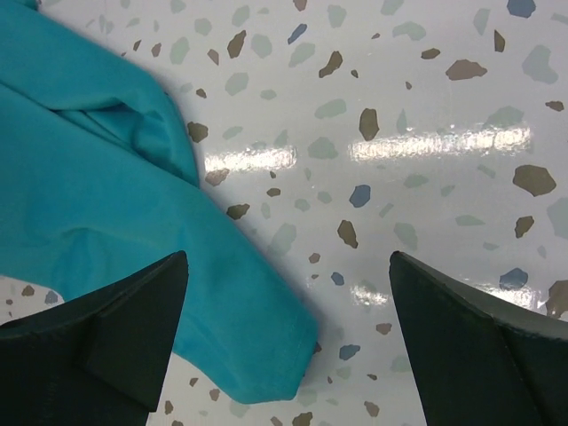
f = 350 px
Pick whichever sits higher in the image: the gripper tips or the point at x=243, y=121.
the point at x=243, y=121
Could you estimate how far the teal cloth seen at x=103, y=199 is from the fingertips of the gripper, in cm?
19.4 cm
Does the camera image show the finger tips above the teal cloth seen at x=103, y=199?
no
